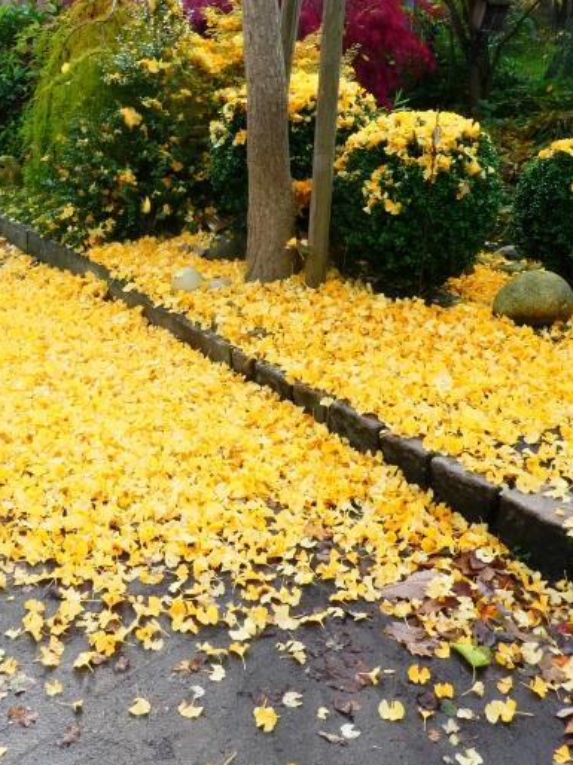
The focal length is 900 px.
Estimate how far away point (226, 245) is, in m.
6.168
